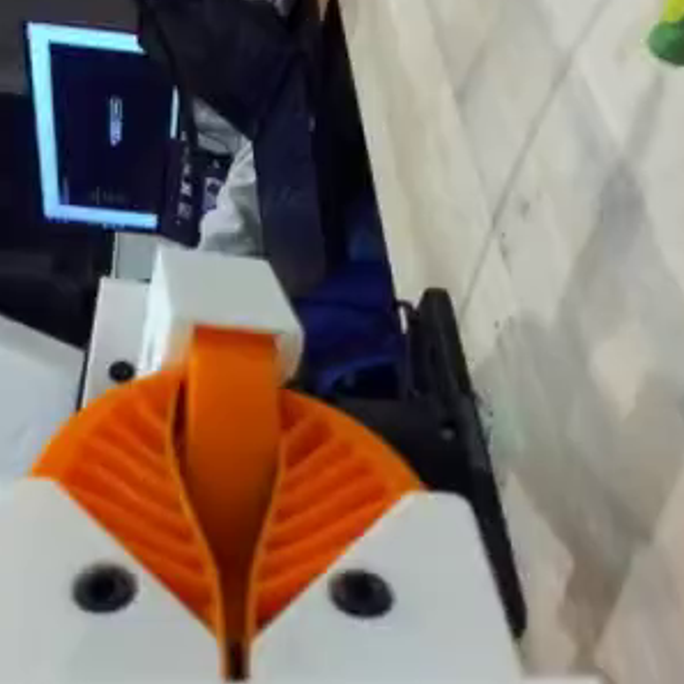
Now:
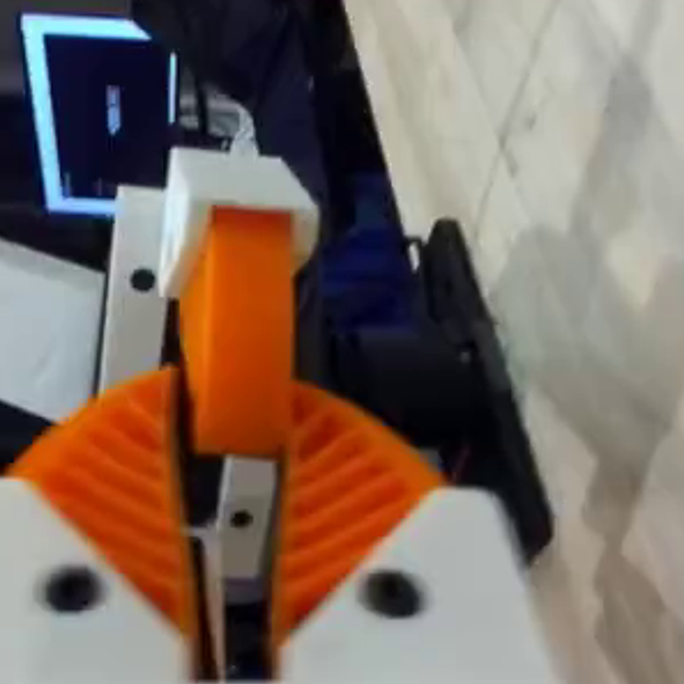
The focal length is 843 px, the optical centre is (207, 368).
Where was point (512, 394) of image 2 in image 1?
[493, 477]
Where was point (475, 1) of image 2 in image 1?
[476, 73]
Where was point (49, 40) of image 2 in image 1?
[54, 49]
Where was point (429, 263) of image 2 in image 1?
[417, 331]
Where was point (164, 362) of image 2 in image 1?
hidden
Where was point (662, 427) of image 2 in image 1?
[641, 539]
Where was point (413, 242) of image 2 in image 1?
[403, 306]
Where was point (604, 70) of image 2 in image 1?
[599, 170]
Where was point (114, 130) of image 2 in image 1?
[115, 141]
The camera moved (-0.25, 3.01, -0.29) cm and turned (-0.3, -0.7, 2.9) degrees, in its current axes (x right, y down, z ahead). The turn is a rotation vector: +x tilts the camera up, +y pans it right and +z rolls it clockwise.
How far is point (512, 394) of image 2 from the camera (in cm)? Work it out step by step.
In image 1: (493, 477)
Lens distortion: small
With the camera's turn undone = (493, 477) rotated by (0.3, 0.7, -2.9) degrees = (509, 458)
Shift in y = 458 − 394 = 64 px
Pixels from centre = 458 − 368 = 90 px
Depth = (focal length × move down − pixels from centre × move ahead) / shift = (843 × 3.01 − 90 × (-0.29)) / 64 = (2537.43 − (-26.1)) / 64 = 2563.53 / 64 = 40.1 cm
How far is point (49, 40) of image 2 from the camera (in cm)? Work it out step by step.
In image 1: (54, 49)
Lens distortion: small
With the camera's turn undone = (54, 49) rotated by (0.3, 0.7, -2.9) degrees = (48, 53)
Shift in y = 53 − 40 = 13 px
Pixels from centre = 53 − 368 = -315 px
Depth = (focal length × move down − pixels from centre × move ahead) / shift = (843 × 3.01 − (-315) × (-0.29)) / 13 = (2537.43 − 91.35) / 13 = 2446.08 / 13 = 188.2 cm
